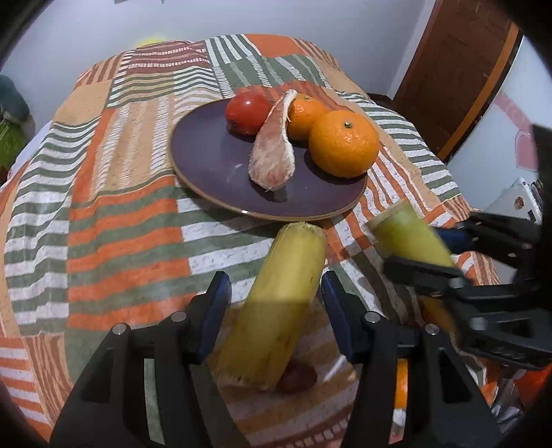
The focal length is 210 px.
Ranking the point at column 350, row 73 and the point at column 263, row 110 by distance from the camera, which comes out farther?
The point at column 350, row 73
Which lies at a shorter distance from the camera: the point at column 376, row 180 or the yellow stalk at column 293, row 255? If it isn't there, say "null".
The yellow stalk at column 293, row 255
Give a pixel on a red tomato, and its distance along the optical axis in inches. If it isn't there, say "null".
column 246, row 111, 7.1 inches
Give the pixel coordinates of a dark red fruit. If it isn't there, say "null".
column 296, row 377
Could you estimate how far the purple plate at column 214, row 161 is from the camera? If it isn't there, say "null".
6.8 inches
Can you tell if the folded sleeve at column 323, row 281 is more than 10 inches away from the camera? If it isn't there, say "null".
null
